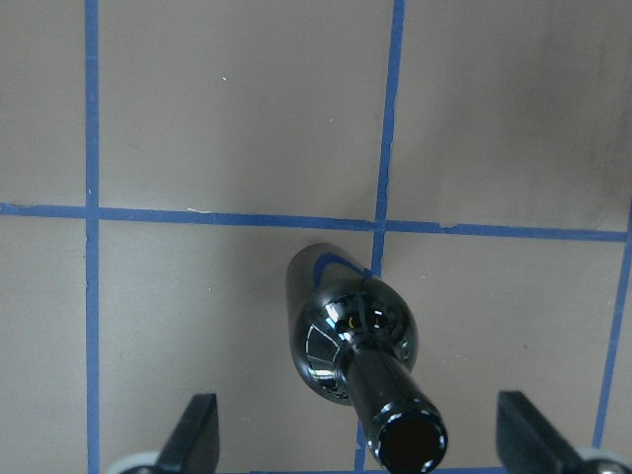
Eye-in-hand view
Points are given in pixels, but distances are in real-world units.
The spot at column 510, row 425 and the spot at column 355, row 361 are 8.6 cm apart.
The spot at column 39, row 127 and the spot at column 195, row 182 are 12.6 cm apart.
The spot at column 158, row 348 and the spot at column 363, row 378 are 25.9 cm apart.
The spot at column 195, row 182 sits 38.0 cm from the camera.
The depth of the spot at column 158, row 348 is 39.6 cm.
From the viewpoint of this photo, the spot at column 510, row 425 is 13.6 cm away.
